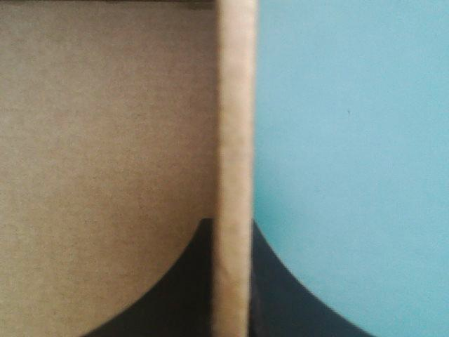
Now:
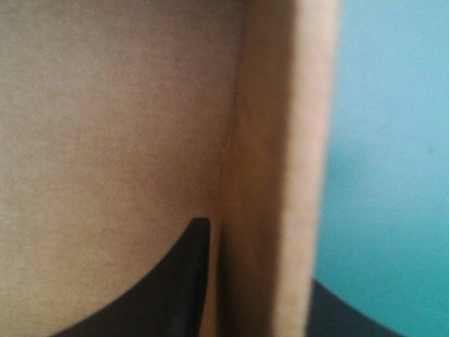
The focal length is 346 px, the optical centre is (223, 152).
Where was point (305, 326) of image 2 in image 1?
on the gripper
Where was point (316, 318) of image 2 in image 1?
on the gripper
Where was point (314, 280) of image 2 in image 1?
on the gripper
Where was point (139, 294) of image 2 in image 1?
on the gripper
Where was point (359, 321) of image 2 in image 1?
on the gripper
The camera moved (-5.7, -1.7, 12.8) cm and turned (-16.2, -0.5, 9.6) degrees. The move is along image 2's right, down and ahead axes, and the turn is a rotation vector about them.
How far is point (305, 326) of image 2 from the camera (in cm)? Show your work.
In image 1: it moves with the camera, so can't triangulate
Depth by eye ≈ 6.2 cm
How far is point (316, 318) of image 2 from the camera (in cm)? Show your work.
In image 1: it moves with the camera, so can't triangulate
Depth by eye ≈ 6.5 cm
